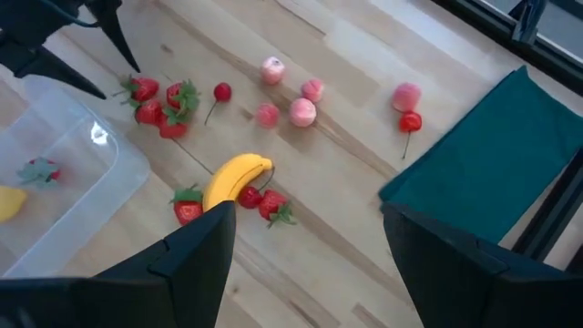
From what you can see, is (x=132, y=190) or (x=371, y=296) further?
(x=132, y=190)

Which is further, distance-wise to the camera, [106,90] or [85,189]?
[106,90]

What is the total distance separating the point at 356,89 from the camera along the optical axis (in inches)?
14.59

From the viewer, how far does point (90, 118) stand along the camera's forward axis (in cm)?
37.7

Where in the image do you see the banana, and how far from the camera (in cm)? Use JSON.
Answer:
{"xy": [235, 179], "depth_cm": 32.4}

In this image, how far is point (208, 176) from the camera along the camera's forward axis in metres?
0.356

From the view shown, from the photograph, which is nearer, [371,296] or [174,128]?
[371,296]

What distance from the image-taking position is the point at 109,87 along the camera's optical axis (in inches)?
15.15

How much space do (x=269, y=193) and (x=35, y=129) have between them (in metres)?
0.317

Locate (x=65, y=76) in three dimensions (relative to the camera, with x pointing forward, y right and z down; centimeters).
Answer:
(28.8, -22.1, -8.4)

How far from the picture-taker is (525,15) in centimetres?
35.5

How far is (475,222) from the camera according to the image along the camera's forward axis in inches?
12.79

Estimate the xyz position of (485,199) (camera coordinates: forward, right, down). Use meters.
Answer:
(0.329, 0.218, 0.041)

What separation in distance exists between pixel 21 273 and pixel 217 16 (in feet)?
1.293

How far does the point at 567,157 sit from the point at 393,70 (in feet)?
0.726

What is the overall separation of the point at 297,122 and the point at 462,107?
203 millimetres

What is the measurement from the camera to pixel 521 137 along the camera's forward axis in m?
0.341

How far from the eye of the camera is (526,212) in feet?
1.087
